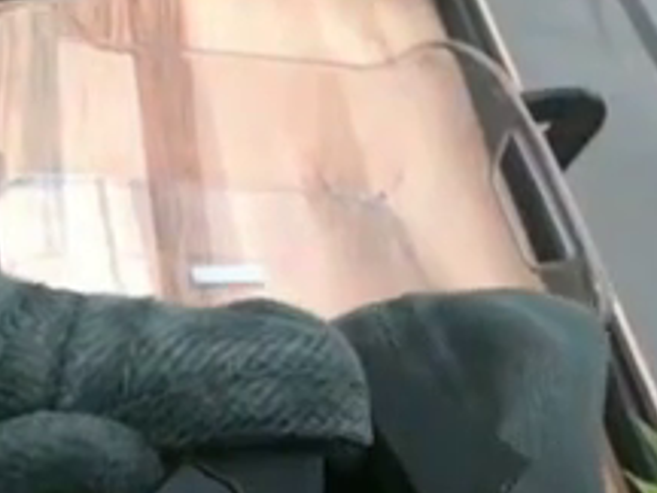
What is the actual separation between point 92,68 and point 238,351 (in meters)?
0.476

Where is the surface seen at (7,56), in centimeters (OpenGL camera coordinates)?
(-17.4, 10.3, -51.8)

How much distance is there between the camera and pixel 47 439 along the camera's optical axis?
9.3cm

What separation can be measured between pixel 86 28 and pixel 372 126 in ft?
0.585

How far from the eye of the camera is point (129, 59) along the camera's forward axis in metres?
0.552

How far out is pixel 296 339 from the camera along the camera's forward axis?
0.306 feet

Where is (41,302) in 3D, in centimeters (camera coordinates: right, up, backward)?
(-3.0, -0.6, -10.0)

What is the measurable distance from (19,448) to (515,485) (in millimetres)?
47

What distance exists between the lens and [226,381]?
89mm

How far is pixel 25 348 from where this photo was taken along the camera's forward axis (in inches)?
3.80

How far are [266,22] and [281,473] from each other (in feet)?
1.869

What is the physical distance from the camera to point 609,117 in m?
2.239

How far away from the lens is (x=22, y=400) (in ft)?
0.314

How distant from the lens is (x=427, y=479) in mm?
74

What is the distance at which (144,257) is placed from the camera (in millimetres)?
475

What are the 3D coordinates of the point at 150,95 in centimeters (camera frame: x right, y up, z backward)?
(-10.0, 8.4, -54.2)

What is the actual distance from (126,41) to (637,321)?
1501 mm
